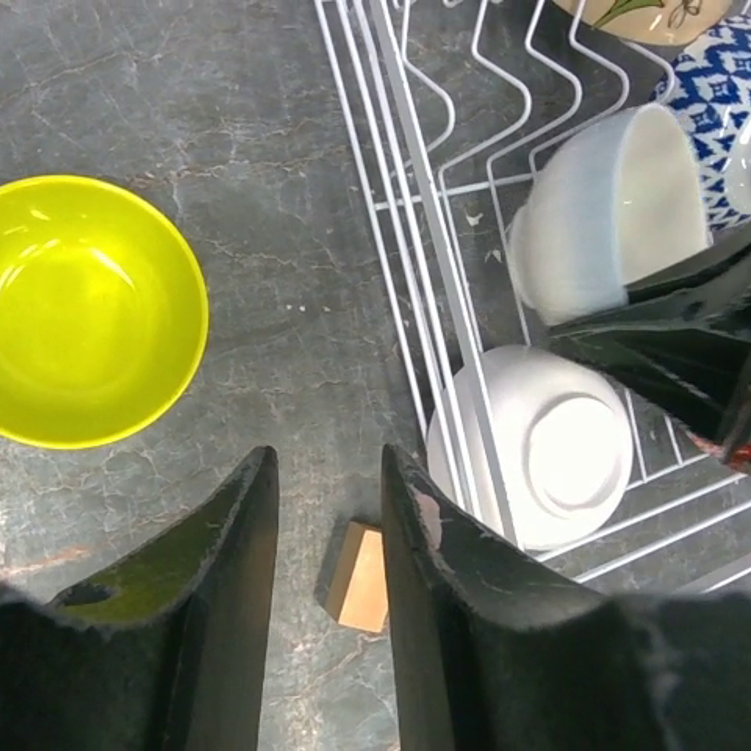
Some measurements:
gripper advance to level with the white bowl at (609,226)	0.128 metres.
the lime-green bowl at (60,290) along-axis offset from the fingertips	0.152 metres.
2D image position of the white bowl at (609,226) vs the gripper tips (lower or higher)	Higher.
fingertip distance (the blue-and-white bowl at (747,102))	0.310 metres.
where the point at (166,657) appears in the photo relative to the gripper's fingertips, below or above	Below.
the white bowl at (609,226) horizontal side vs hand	Right.
